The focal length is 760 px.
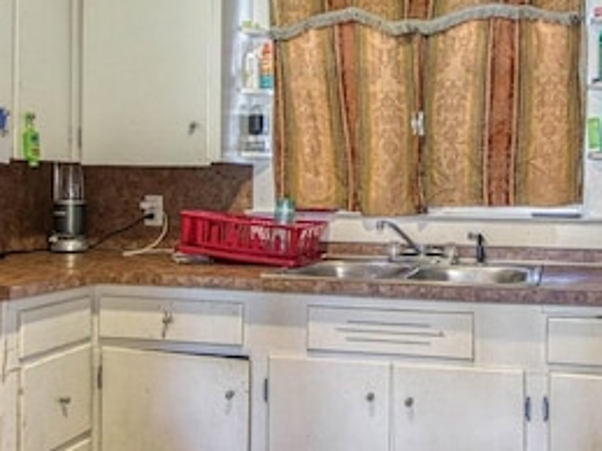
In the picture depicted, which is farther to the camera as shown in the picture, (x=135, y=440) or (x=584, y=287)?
(x=135, y=440)

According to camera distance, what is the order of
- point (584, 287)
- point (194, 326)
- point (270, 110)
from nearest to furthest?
point (584, 287) → point (194, 326) → point (270, 110)

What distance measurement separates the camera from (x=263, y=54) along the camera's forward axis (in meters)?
2.97

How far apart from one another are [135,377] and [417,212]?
1.12 m

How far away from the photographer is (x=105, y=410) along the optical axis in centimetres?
260

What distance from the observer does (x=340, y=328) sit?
234cm

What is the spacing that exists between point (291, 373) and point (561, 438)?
813 mm

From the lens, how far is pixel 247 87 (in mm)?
3029

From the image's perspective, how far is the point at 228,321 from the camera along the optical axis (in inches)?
96.5

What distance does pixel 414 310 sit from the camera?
2.26 m

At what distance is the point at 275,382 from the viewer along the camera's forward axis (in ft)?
7.94

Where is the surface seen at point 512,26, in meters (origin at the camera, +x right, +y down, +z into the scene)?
(0.76, -0.71, 2.62)

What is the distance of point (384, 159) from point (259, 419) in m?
1.01

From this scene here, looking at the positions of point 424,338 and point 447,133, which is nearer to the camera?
point 424,338

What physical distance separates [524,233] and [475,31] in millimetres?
767

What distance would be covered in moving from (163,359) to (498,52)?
1.55 metres

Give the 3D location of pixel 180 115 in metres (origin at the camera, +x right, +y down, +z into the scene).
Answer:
(-0.45, -0.43, 2.93)

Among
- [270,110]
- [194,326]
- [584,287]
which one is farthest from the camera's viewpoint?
[270,110]

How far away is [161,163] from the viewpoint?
2.99 m

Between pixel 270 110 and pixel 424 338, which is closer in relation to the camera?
pixel 424 338

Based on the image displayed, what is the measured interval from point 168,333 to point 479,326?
98 centimetres

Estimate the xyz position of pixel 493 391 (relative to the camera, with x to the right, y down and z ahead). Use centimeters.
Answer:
(56, 47, 220)

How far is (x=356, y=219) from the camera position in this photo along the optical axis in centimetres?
296
